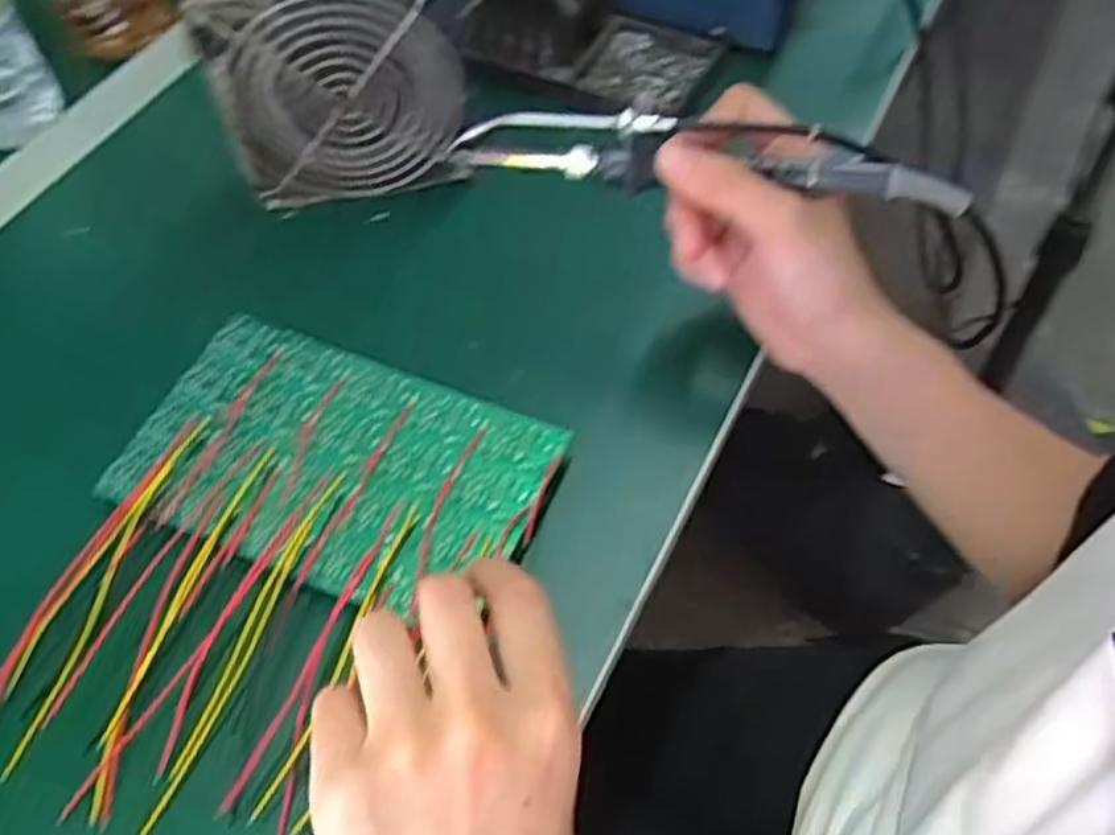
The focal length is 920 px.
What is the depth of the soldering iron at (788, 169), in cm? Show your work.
Edges: (450, 146), (969, 192)
Actual size parallel to the image plane: about 21.2 cm
Apparent size = sqrt((969 - 450)^2 + (192 - 146)^2) = 521 px
Depth = focal length * actual size / apparent size = 920 * 21.2 / 521 = 37.4 cm
